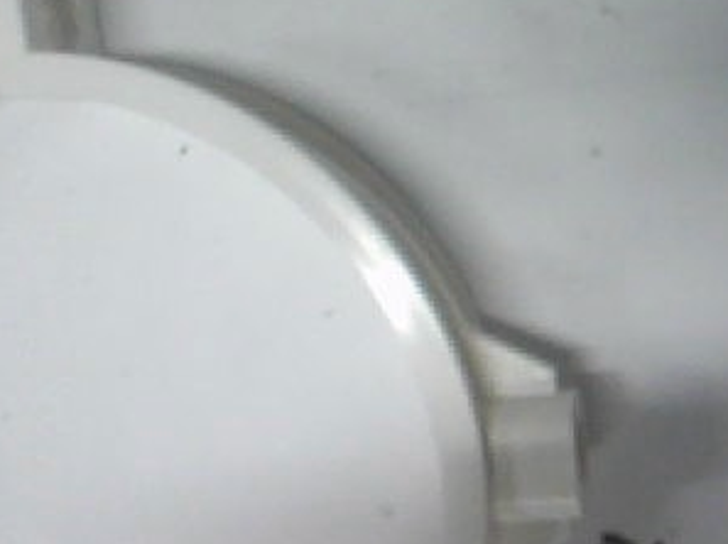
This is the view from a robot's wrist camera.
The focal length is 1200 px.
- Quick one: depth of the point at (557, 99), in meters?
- Approximately 0.17 meters.
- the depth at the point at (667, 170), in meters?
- Looks like 0.16 meters.
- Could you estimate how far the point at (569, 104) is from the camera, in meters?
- Its depth is about 0.17 meters.
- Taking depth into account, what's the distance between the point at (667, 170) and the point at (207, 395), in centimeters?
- Best guess: 8 centimeters.
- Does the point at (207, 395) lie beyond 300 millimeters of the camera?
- no
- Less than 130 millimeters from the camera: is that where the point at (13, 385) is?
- no
